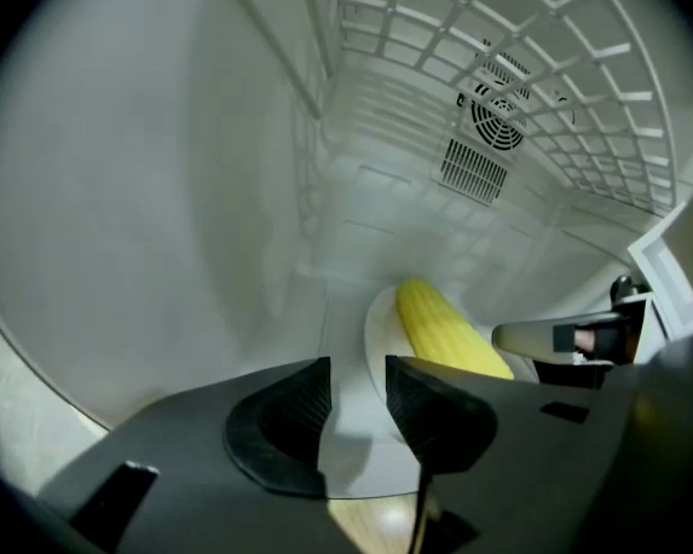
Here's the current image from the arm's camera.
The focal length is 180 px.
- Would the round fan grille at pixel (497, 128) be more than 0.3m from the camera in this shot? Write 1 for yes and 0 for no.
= 0
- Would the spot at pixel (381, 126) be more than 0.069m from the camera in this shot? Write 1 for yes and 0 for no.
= 1
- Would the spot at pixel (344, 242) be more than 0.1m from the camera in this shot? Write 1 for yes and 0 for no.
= 1
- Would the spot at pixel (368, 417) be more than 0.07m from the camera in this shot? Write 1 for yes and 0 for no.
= 1
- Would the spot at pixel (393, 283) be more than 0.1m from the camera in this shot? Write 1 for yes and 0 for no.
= 1
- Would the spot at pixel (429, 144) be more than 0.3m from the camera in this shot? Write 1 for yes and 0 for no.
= 0
